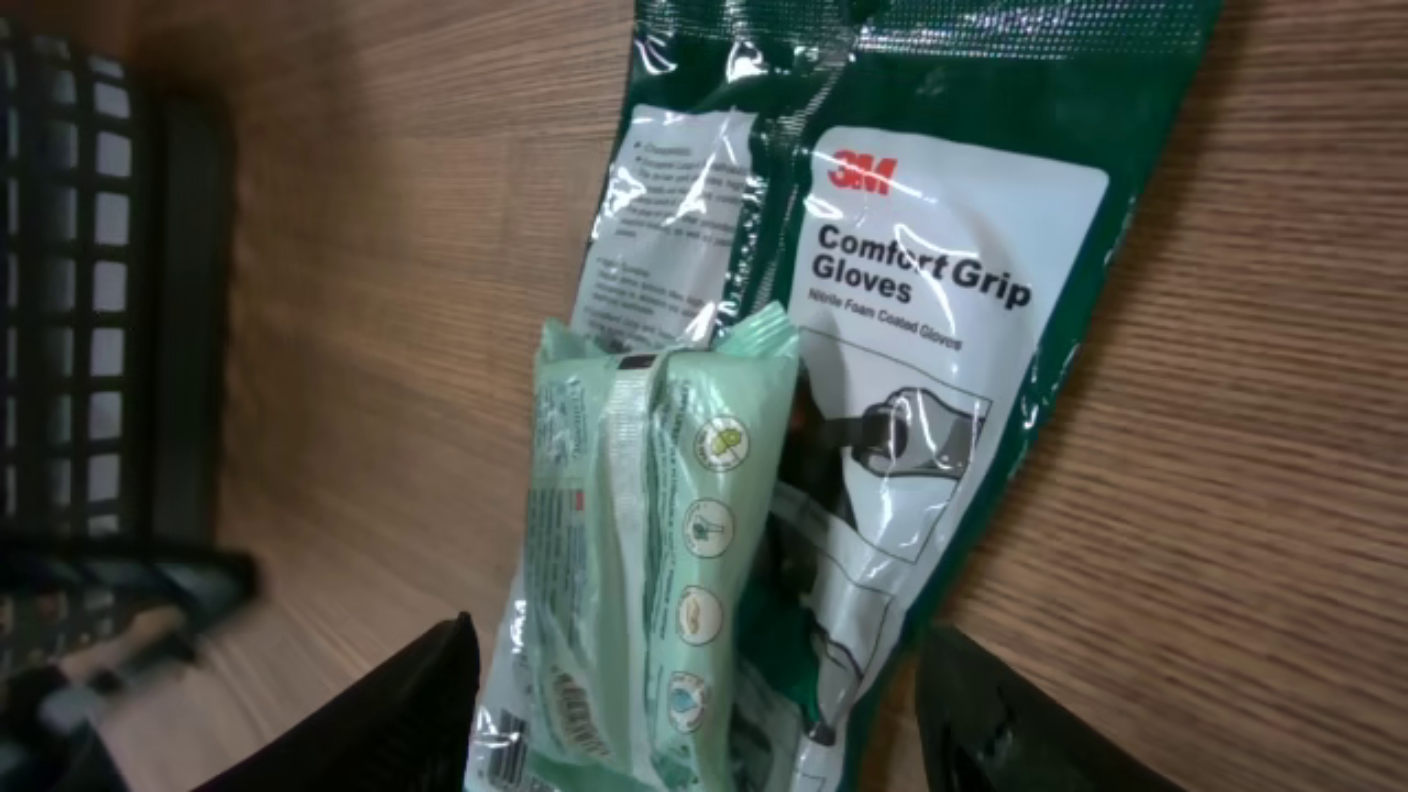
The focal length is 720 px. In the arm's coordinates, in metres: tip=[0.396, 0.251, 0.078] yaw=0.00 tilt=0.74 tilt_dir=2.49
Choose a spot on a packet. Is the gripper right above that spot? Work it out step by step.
Packet: at (883, 161)
Going straight down, the gripper lands at: (897, 554)
Gap right in the picture ≈ -0.004 m
Gap up in the picture ≈ 0.086 m
Picture right, in the arm's axes = (cos(yaw), sin(yaw)) = (cos(0.00), sin(0.00)) = (1.000, 0.000)
Picture up, in the arm's axes = (-sin(yaw), cos(yaw)) = (0.000, 1.000)
Move = gap right × picture right + gap up × picture up = -0.004 × (1.000, 0.000) + 0.086 × (0.000, 1.000) = (-0.004, 0.086) m
Goal = tip + move = (0.396, 0.251) + (-0.004, 0.086) = (0.392, 0.337) m
Length of the move = √((-0.004)² + 0.086²) = 0.086 m
Lined up (within 0.02 m)? 0.086 ≥ 0.02, so no
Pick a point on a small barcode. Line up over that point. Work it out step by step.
Small barcode: at (575, 707)
Going straight down, the gripper lands at: (897, 554)
Gap right in the picture ≈ -0.075 m
Gap up in the picture ≈ -0.045 m
Picture right, in the arm's axes = (cos(yaw), sin(yaw)) = (cos(0.00), sin(0.00)) = (1.000, 0.000)
Picture up, in the arm's axes = (-sin(yaw), cos(yaw)) = (0.000, 1.000)
Move = gap right × picture right + gap up × picture up = -0.075 × (1.000, 0.000) + (-0.045) × (0.000, 1.000) = (-0.075, -0.045) m
Goal = tip + move = (0.396, 0.251) + (-0.075, -0.045) = (0.321, 0.206) m
Length of the move = √((-0.075)² + (-0.045)²) = 0.087 m
Lined up already (within 0.02 m)? 0.087 ≥ 0.02, so no
